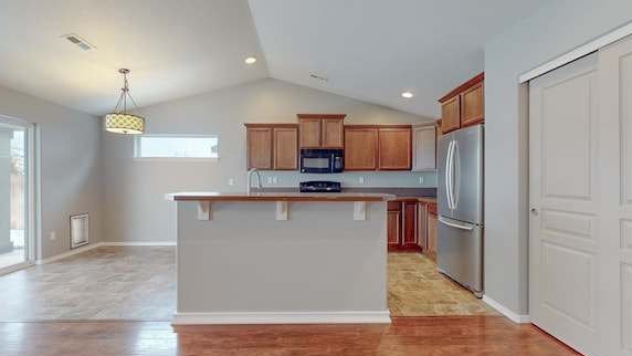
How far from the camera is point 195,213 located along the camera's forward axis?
249 cm

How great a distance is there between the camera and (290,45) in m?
4.06

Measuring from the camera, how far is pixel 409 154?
546 centimetres

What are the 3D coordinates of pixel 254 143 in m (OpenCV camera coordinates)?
(-1.08, -0.61, 5.33)

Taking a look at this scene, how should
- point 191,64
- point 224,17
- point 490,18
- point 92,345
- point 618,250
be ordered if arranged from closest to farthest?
point 618,250 < point 92,345 < point 490,18 < point 224,17 < point 191,64

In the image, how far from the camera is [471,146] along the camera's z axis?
3.15 metres

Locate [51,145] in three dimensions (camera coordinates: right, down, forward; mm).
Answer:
(-3887, -478, 4401)

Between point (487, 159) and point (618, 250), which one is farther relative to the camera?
point (487, 159)

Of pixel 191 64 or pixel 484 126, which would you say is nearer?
pixel 484 126

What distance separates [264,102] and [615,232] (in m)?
5.00

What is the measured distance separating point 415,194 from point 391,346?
385 cm

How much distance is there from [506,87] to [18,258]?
6.17 metres

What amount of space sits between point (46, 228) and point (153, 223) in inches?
58.0

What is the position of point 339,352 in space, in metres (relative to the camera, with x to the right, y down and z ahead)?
(0.16, 1.20, 2.11)

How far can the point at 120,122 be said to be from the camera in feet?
10.7

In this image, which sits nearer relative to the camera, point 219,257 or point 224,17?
point 219,257

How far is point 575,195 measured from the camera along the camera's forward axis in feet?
6.99

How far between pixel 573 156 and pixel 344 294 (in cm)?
194

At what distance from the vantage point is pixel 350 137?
5.45 meters

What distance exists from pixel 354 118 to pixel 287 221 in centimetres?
362

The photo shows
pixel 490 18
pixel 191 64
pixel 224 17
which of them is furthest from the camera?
pixel 191 64

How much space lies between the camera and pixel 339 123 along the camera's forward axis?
5.33 meters

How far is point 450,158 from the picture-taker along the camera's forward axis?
3.50 metres
